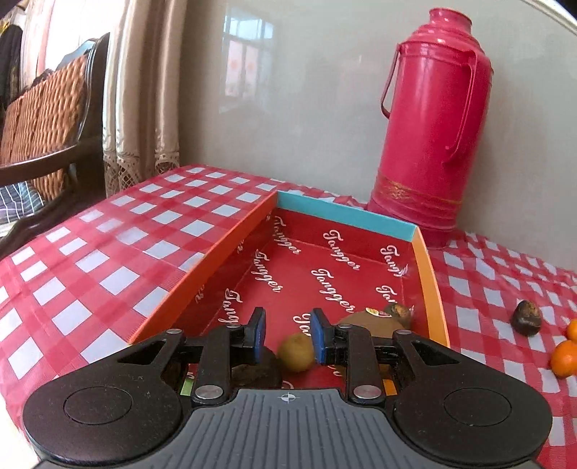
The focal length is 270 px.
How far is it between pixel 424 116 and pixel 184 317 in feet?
1.09

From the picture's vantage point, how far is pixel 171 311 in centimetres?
14.4

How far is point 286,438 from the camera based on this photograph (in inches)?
1.83

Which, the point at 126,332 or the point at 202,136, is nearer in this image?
the point at 126,332

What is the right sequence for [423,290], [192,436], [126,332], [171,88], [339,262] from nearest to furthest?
[192,436] < [126,332] < [423,290] < [339,262] < [171,88]

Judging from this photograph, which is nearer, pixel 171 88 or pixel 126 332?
pixel 126 332

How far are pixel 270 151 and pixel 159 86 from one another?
29.5cm

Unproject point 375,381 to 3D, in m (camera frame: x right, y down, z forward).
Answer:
(0.024, 0.037, 0.066)

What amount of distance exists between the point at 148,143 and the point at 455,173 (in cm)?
59.6

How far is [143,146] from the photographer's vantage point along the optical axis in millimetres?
510

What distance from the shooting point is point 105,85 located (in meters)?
0.41

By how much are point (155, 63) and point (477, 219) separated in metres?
0.74

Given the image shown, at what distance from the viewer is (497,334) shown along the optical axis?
0.21 metres

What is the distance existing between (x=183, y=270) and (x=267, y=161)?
1.172ft

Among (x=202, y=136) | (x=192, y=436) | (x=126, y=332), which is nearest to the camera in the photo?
(x=192, y=436)

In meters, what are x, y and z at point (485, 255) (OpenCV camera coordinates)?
(0.314, 0.010, 0.345)

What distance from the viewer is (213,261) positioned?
0.19 meters

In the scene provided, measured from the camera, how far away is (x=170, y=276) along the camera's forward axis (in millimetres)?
236

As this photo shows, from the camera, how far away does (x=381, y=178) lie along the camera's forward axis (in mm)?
366

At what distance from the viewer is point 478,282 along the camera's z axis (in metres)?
0.28

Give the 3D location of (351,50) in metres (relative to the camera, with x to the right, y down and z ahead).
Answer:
(0.112, -0.357, 0.377)

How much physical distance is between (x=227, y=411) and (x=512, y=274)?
44.0cm

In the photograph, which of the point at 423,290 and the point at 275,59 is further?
the point at 275,59
